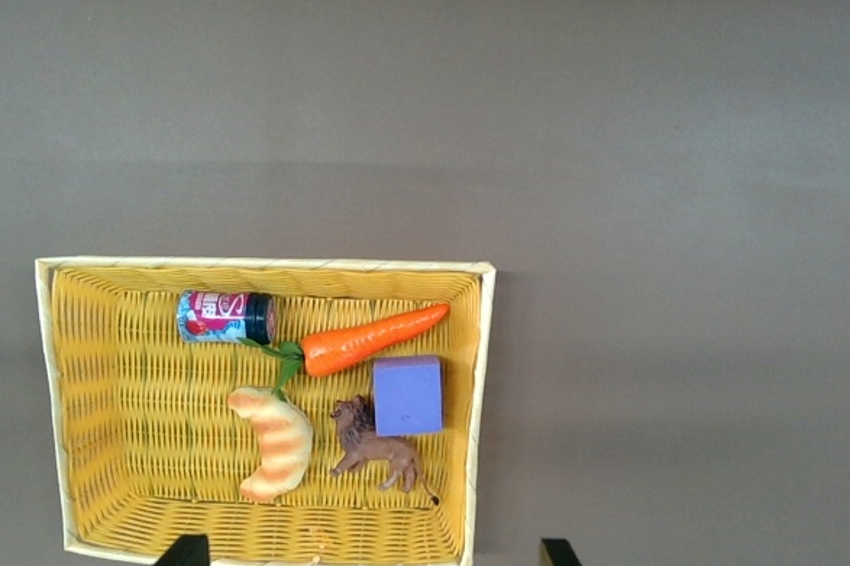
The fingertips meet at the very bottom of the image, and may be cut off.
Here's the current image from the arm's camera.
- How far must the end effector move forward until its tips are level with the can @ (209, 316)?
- Roughly 341 mm ahead of the tips.
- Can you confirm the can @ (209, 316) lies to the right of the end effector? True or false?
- False
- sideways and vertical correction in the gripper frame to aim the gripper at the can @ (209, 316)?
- Shift 171 mm to the left and 48 mm up.
